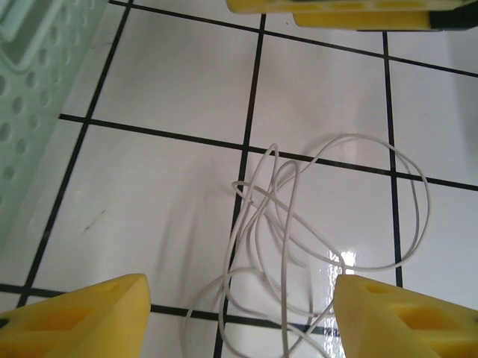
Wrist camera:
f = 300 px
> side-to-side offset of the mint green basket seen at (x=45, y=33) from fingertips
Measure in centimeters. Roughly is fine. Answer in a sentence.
The TCP must translate sideways to align with the mint green basket seen at (x=45, y=33), by 10 cm left.
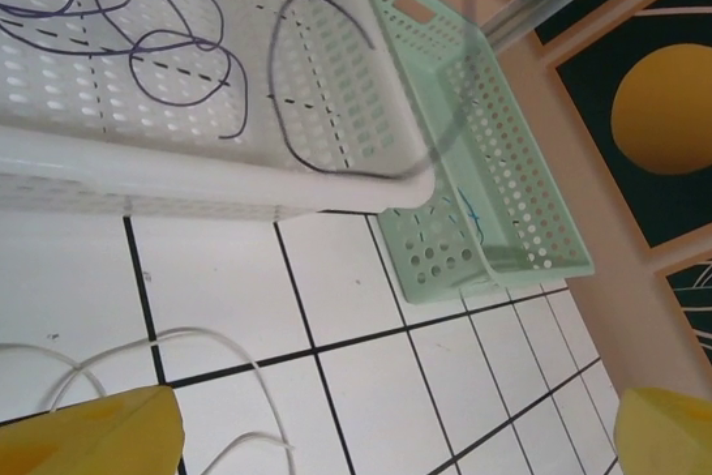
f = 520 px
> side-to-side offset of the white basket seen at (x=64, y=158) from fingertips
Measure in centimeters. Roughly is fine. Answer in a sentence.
The TCP must translate sideways to align with the white basket seen at (x=64, y=158), by 9 cm left.
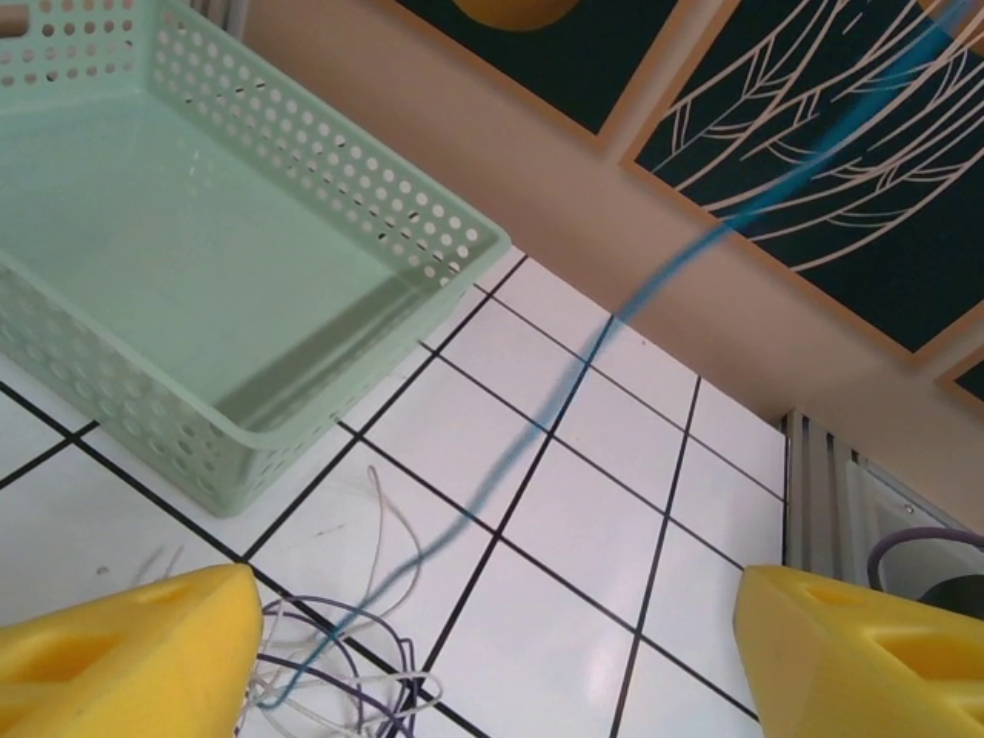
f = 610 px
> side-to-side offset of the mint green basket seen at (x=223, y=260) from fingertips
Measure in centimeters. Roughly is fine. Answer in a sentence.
The TCP must translate sideways to align with the mint green basket seen at (x=223, y=260), by 18 cm left.
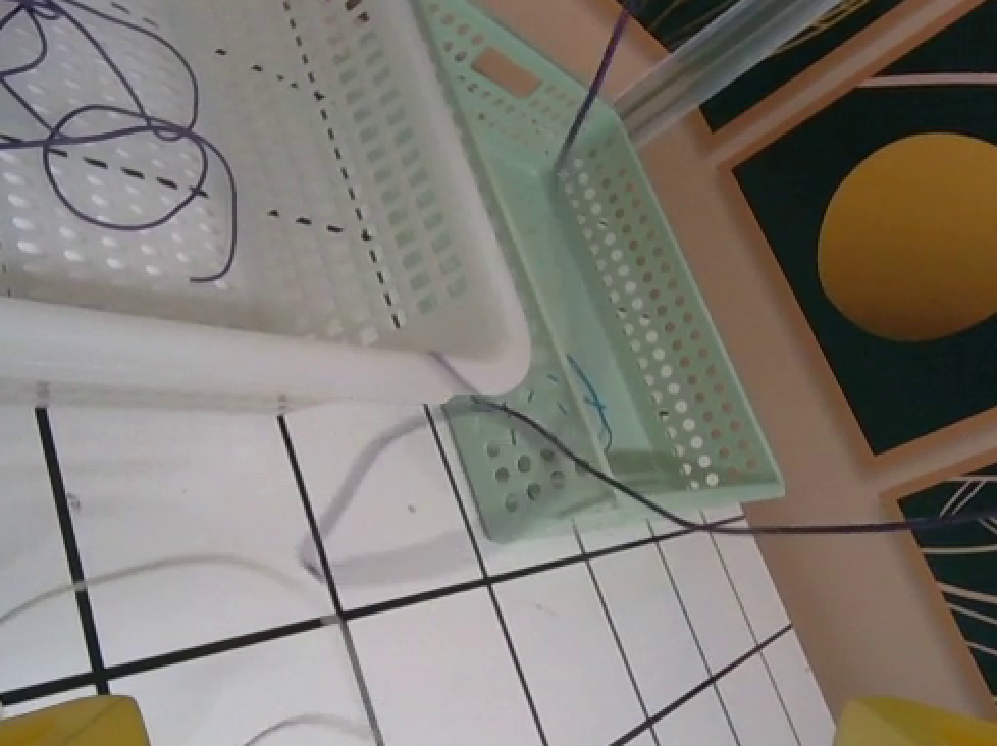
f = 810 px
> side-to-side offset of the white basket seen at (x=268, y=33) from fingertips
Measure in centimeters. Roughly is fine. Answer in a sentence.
The TCP must translate sideways to align with the white basket seen at (x=268, y=33), by 11 cm left.
